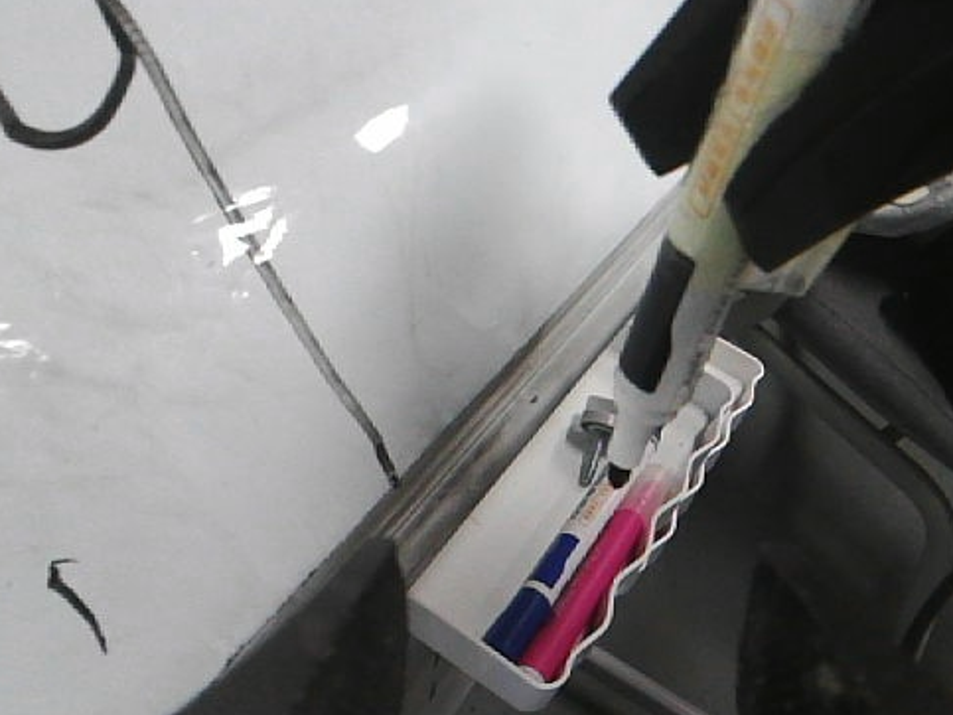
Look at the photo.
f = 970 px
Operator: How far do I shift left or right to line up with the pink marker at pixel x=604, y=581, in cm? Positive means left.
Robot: -1.3
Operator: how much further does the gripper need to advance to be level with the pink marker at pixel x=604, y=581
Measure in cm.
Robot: 26.3
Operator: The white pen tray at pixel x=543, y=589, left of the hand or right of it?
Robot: left
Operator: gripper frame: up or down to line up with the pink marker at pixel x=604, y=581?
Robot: down
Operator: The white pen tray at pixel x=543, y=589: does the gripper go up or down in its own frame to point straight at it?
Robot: down
